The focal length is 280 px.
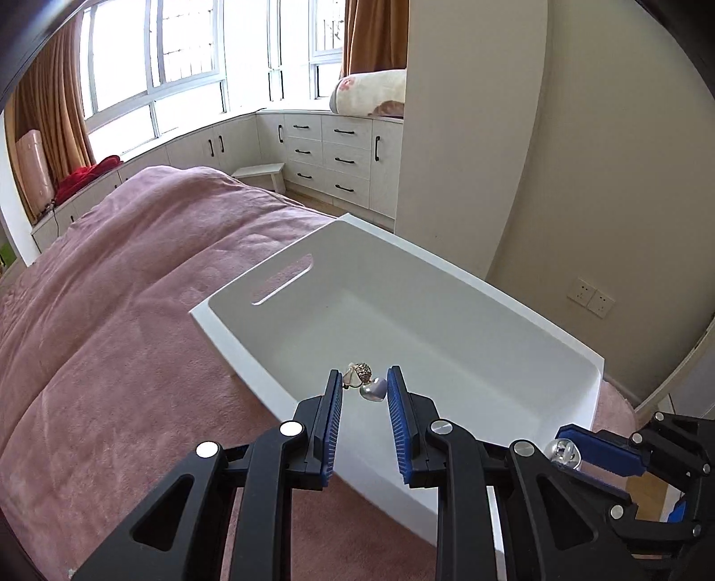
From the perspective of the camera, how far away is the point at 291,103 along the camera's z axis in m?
1.67

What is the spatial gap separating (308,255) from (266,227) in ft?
0.71

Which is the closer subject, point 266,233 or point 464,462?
point 464,462

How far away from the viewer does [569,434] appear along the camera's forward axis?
99 mm

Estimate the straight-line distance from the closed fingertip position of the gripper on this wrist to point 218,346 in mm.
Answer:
103

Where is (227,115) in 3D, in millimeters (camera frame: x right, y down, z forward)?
(-1021, -1475, 1528)

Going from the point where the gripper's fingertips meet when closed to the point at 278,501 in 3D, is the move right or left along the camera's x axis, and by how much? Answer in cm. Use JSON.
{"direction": "left", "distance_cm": 1.9}

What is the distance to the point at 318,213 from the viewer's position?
1.634 ft

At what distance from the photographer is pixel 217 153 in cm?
148.6

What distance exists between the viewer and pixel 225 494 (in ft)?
0.20

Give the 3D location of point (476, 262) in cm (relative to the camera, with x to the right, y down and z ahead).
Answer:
(37.7, -15.0, 83.1)

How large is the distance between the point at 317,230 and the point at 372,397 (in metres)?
0.19

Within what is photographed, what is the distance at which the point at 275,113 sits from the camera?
4.589ft

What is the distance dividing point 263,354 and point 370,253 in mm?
150

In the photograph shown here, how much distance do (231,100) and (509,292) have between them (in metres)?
2.65

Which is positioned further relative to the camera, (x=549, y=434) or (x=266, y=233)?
(x=266, y=233)

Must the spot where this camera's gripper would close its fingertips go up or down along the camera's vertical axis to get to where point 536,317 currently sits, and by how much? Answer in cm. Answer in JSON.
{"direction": "up", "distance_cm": 2.7}

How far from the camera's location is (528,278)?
0.86m

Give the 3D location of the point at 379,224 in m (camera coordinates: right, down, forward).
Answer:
(0.104, -0.466, 1.466)

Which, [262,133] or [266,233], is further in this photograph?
[262,133]

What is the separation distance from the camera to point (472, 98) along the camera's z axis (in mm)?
511

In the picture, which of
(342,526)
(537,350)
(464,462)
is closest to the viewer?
(464,462)

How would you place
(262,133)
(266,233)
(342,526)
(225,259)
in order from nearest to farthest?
(342,526) → (225,259) → (266,233) → (262,133)

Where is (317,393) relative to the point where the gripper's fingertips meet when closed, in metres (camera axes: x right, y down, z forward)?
(-0.041, 0.047, 0.121)

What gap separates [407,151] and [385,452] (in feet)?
2.69

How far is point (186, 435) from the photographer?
0.683 ft

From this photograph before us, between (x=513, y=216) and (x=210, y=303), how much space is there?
0.85 meters
